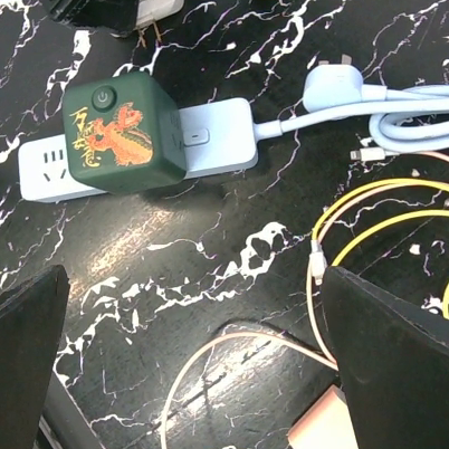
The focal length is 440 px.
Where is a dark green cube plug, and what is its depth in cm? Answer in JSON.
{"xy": [123, 129], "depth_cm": 23.8}
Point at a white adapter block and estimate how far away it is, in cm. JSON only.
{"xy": [218, 130], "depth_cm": 28.6}
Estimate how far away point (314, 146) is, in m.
0.297
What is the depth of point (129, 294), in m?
0.321
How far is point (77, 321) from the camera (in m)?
0.330
